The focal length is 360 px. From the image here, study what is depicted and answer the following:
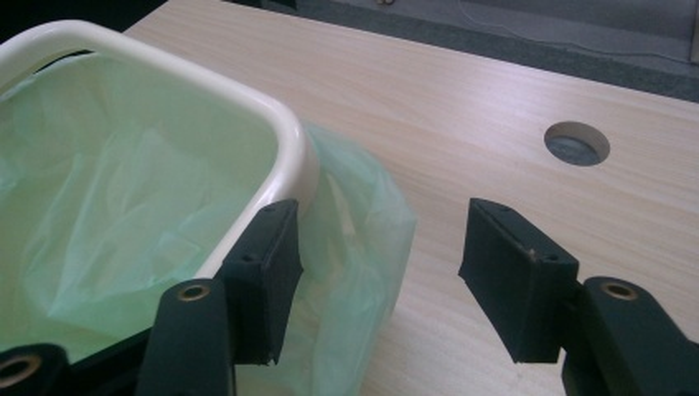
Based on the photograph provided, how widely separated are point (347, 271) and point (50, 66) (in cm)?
17.4

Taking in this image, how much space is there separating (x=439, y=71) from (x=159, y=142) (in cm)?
28.5

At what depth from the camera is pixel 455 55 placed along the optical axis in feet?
1.23

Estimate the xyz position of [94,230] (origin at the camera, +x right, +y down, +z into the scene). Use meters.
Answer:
(-0.118, 0.015, 0.166)

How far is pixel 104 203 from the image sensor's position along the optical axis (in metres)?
0.17

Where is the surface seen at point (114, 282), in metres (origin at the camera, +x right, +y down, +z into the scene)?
(-0.096, 0.035, 0.146)

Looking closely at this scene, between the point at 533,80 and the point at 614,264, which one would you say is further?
the point at 533,80

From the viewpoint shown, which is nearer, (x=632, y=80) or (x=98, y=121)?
(x=98, y=121)

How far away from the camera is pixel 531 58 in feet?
4.37

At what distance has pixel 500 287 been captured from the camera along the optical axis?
0.270 feet

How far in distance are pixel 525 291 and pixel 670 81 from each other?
1583 mm

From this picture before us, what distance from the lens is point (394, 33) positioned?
1499 millimetres

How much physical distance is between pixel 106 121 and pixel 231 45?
0.29 meters

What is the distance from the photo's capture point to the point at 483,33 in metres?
1.44

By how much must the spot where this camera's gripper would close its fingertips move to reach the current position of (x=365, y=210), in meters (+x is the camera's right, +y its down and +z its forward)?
(-0.002, -0.002, 0.033)

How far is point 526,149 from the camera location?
11.74 inches

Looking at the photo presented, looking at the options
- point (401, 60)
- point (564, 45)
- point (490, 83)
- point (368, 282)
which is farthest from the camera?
point (564, 45)

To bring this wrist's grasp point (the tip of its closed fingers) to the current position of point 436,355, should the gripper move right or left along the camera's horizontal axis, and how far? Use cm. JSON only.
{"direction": "right", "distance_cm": 4.4}

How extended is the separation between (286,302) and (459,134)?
0.27m

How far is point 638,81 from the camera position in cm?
120.9

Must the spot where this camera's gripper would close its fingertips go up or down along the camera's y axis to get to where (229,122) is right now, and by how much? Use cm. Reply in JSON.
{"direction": "up", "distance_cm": 3.9}

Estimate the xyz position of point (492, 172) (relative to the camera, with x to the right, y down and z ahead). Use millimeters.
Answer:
(115, -21, 288)

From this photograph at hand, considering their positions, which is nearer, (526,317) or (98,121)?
(526,317)

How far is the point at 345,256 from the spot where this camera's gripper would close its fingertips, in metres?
0.04

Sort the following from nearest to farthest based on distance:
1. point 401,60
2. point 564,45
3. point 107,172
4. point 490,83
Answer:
1. point 107,172
2. point 490,83
3. point 401,60
4. point 564,45

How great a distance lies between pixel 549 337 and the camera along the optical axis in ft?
0.24

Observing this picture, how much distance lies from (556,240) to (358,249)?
17.7cm
